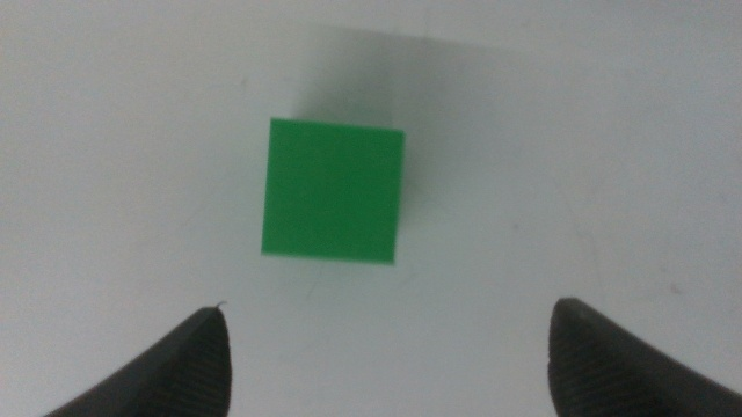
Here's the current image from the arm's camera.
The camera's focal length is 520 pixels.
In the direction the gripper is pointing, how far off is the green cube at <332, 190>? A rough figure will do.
0.08 m
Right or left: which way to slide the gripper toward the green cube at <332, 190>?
left
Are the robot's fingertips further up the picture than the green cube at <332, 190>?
no
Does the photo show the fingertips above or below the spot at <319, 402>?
above
